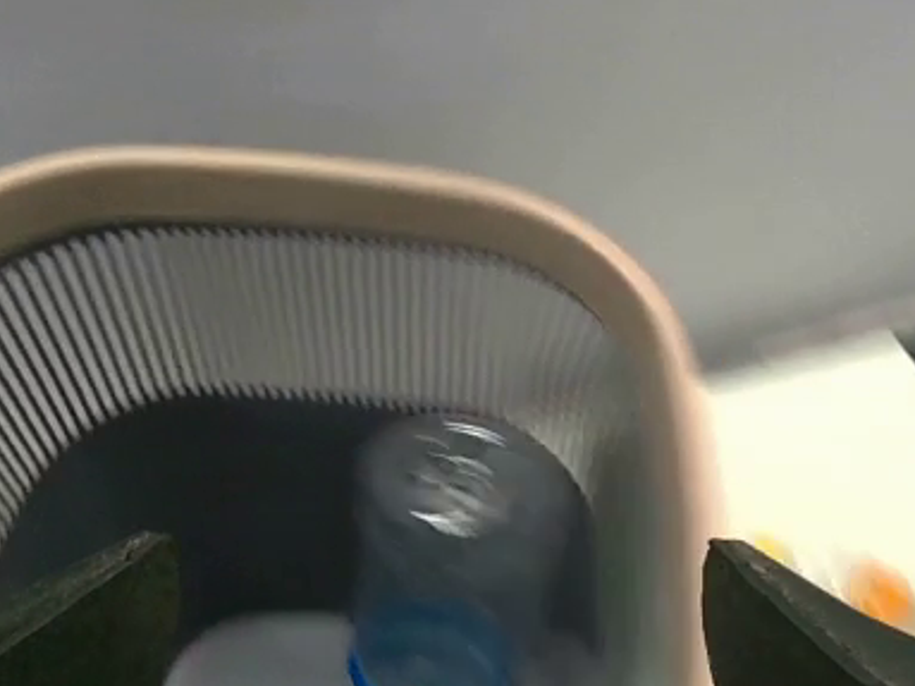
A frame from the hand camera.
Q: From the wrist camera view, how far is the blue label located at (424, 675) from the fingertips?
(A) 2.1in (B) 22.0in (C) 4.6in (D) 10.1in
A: D
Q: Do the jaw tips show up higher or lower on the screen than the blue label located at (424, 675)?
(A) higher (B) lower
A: A
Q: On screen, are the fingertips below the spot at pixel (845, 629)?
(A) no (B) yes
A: A
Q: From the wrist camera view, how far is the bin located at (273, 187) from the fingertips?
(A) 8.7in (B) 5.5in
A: A
